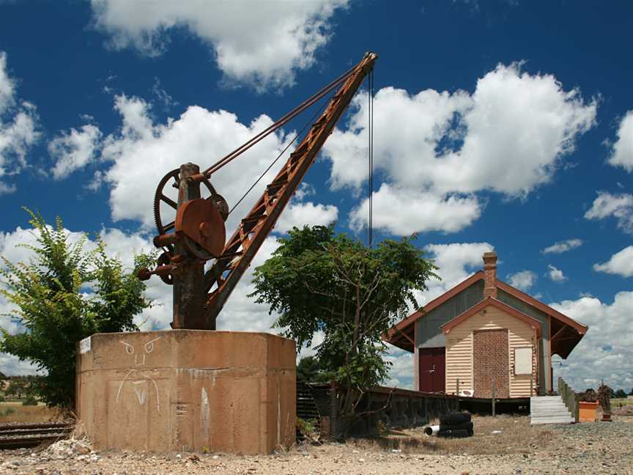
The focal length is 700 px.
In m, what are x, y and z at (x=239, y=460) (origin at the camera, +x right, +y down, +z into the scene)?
(-1.16, 3.35, 10.49)

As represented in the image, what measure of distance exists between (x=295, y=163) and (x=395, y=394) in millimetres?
7596

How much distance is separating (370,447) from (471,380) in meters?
14.9

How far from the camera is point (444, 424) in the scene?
749 inches

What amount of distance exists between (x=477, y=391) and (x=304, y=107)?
15.6 meters

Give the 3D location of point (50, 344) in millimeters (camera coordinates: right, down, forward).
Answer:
(-4993, 2004, 13133)

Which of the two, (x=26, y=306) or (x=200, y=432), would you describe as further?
(x=26, y=306)

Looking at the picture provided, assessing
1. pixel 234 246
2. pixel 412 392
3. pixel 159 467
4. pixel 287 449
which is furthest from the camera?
pixel 412 392

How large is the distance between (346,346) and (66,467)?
8.34m

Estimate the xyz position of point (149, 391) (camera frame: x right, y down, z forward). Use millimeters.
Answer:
(-2584, 2380, 10781)

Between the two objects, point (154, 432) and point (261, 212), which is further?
point (261, 212)

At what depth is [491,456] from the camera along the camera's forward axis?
13.5 m

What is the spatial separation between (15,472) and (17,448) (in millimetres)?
2772

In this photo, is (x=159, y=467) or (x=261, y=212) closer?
(x=159, y=467)

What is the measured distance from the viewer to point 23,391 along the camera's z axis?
1405 cm

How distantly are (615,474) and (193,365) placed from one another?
6.60 m

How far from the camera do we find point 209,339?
1091 cm

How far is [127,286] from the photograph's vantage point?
13938 mm

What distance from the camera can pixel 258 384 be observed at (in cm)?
1112

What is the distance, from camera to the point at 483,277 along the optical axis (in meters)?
31.3

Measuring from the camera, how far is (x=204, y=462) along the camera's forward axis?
10148 millimetres

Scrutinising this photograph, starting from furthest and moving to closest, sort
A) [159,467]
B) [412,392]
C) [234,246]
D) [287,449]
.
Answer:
[412,392] → [234,246] → [287,449] → [159,467]

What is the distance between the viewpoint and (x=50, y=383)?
44.3ft
